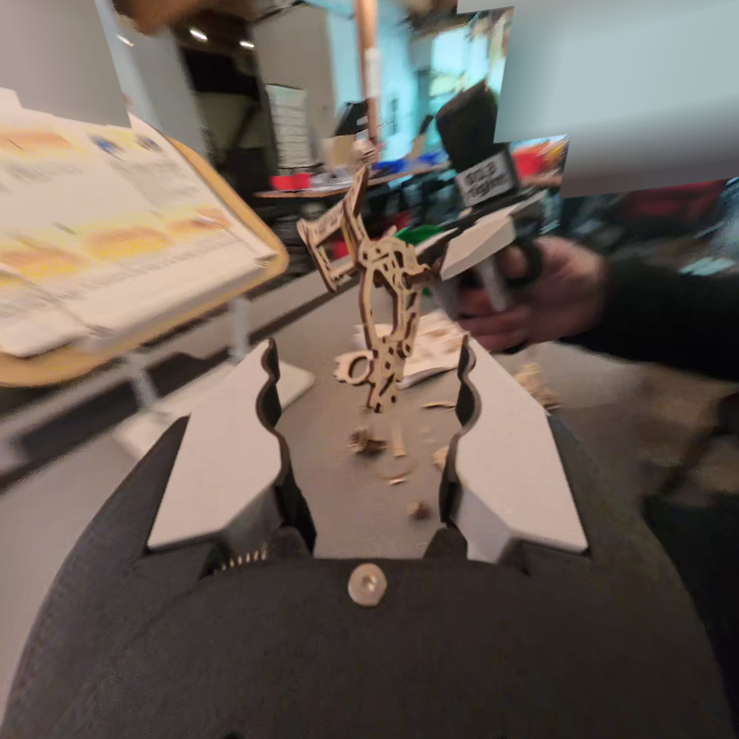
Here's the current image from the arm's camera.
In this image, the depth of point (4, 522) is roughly 12.8 in.
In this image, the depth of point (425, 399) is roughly 16.4 in.
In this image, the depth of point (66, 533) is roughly 12.1 in.
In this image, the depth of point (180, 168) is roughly 15.8 in.
